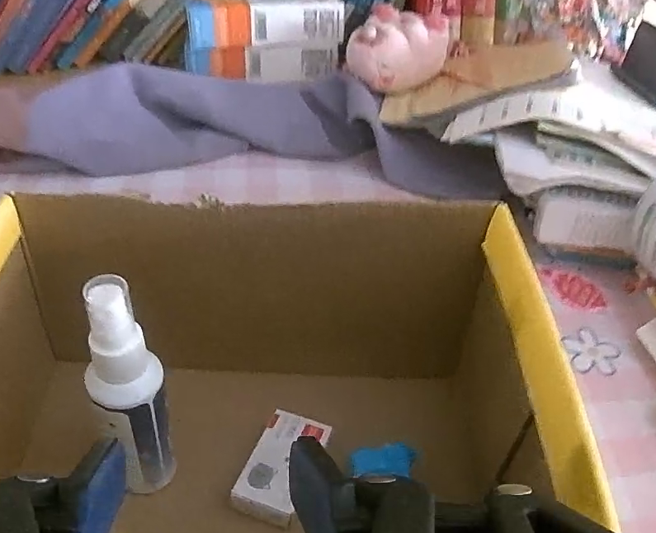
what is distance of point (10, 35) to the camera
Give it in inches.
22.3
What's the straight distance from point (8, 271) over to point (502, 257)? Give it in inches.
9.0
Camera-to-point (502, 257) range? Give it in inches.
10.5
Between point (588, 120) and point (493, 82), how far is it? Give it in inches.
4.0
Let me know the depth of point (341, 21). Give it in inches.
21.8
